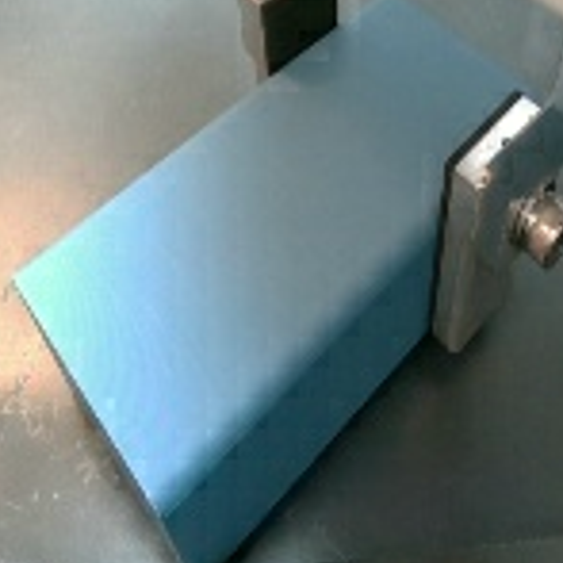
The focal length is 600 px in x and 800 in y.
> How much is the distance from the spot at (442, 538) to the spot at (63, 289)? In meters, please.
0.084 m.
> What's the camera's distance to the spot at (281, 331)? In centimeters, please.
10.8 cm.
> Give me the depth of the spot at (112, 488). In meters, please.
0.128 m.
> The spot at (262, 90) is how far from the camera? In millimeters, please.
140 mm.
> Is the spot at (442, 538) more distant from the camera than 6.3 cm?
Yes.
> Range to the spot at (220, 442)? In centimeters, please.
10.1 cm.
